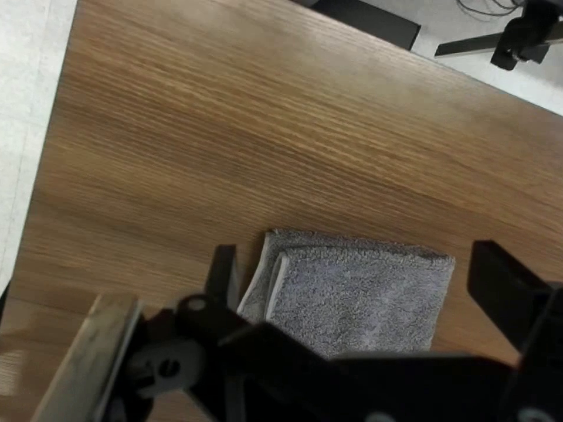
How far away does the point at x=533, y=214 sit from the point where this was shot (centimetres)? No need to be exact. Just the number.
43
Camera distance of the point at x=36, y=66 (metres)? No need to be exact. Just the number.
1.06
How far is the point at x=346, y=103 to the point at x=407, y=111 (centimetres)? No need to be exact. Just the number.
6
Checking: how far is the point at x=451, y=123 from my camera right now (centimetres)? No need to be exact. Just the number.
39
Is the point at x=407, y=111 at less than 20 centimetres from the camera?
no
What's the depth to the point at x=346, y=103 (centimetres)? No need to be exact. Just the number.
37
